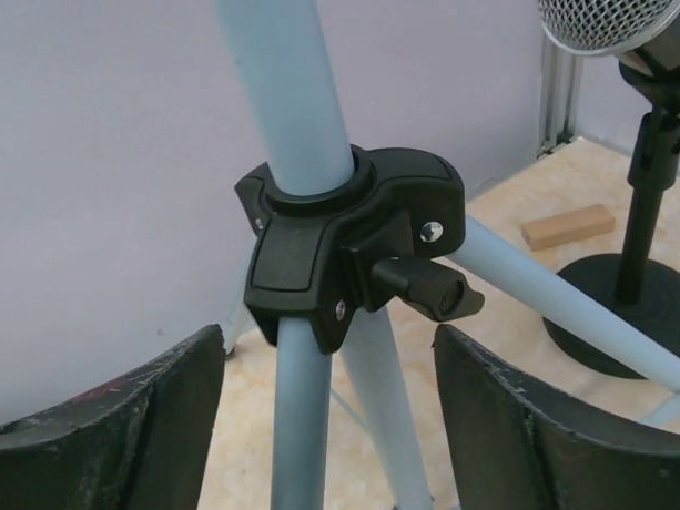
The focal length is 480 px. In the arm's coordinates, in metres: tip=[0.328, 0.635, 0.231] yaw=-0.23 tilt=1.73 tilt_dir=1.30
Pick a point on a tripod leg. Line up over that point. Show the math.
Tripod leg: at (302, 444)
Where the gripper would land: (329, 335)
Gap right in the picture ≈ -0.003 m
Gap up in the picture ≈ -0.044 m
Picture right, in the arm's axes = (cos(yaw), sin(yaw)) = (cos(-0.23), sin(-0.23)) = (0.974, -0.228)
Picture up, in the arm's axes = (-sin(yaw), cos(yaw)) = (0.228, 0.974)
Move = gap right × picture right + gap up × picture up = -0.003 × (0.974, -0.228) + (-0.044) × (0.228, 0.974) = (-0.013, -0.042) m
New position = tip + move = (0.328, 0.635) + (-0.013, -0.042) = (0.315, 0.593) m
Distance to move = √((-0.013)² + (-0.042)²) = 0.044 m
Lined up already (within 0.02 m)? 0.044 ≥ 0.02, so no
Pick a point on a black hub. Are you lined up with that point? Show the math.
Black hub: at (315, 255)
Where the gripper would land: (329, 335)
Gap right in the picture ≈ 0.008 m (measured in the arm's xy plane; from this camera angle, the point appears left of the landing spot)
Gap up in the picture ≈ -0.022 m (measured in the arm's xy plane; from this camera angle, the point appears above the landing spot)
Picture right, in the arm's axes = (cos(yaw), sin(yaw)) = (cos(-0.23), sin(-0.23)) = (0.974, -0.228)
Picture up, in the arm's axes = (-sin(yaw), cos(yaw)) = (0.228, 0.974)
Move = gap right × picture right + gap up × picture up = 0.008 × (0.974, -0.228) + (-0.022) × (0.228, 0.974) = (0.003, -0.023) m
New position = tip + move = (0.328, 0.635) + (0.003, -0.023) = (0.331, 0.612) m
Distance to move = √(0.003² + (-0.023)²) = 0.023 m
Lined up (within 0.02 m)? 0.023 ≥ 0.02, so no
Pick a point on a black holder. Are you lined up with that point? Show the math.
Black holder: at (637, 310)
Where the gripper would land: (329, 335)
Gap right in the picture ≈ 0.190 m
Gap up in the picture ≈ 0.142 m
Picture right, in the arm's axes = (cos(yaw), sin(yaw)) = (cos(-0.23), sin(-0.23)) = (0.974, -0.228)
Picture up, in the arm's axes = (-sin(yaw), cos(yaw)) = (0.228, 0.974)
Move = gap right × picture right + gap up × picture up = 0.190 × (0.974, -0.228) + 0.142 × (0.228, 0.974) = (0.217, 0.095) m
New position = tip + move = (0.328, 0.635) + (0.217, 0.095) = (0.545, 0.730) m
Distance to move = √(0.217² + 0.095²) = 0.237 m
Lined up (within 0.02 m)? 0.237 ≥ 0.02, so no
